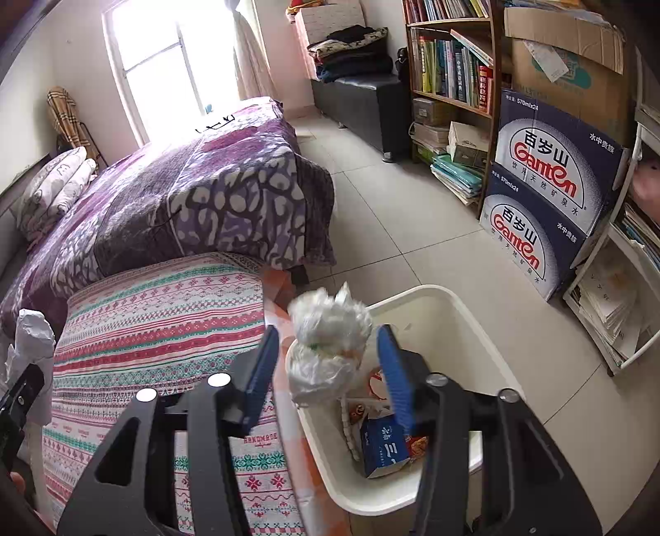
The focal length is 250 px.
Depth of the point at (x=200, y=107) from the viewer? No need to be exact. Approx. 180 cm
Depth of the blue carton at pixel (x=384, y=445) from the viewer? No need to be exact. Approx. 33 cm
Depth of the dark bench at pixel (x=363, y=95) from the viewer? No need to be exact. Approx. 95 cm
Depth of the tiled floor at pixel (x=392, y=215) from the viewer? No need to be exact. Approx. 84 cm
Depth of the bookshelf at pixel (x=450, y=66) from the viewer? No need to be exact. Approx. 60 cm
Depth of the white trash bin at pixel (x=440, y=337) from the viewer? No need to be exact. Approx. 33 cm
